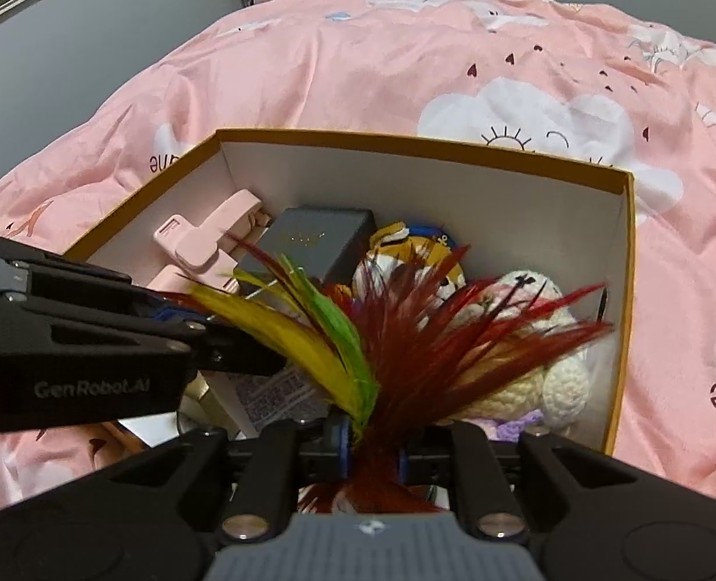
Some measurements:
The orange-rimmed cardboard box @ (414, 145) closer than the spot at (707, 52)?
yes
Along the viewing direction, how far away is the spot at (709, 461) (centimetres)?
16 centimetres
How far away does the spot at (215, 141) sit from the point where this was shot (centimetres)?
31 centimetres
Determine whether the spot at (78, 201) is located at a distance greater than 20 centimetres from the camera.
yes
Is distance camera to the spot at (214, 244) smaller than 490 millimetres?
yes
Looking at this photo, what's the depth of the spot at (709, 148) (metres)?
0.31 metres
